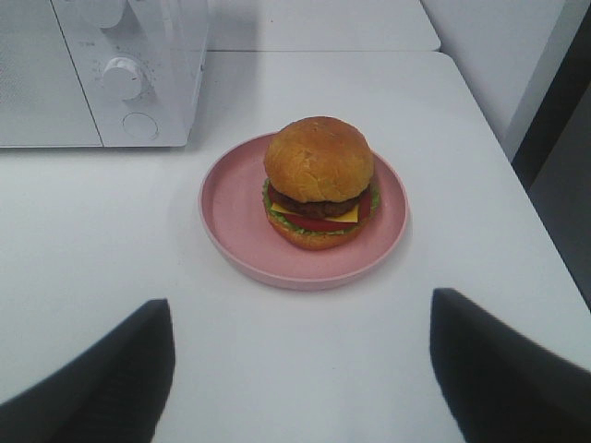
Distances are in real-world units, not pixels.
what is distance between pixel column 301, row 245 and pixel column 100, row 53
Roughly is fine.
The Euclidean distance from pixel column 301, row 245 to pixel column 100, row 53 measures 261 millimetres.
What's the straight distance from pixel column 481, row 246 over to pixel column 21, row 338? Roughly is fine.
The distance of pixel column 481, row 246 from pixel column 21, row 338 is about 420 millimetres.
Need depth of pixel column 21, row 338 from the camera. Roughly is fine.
From the viewpoint of this photo, pixel column 21, row 338 is 380 millimetres away.
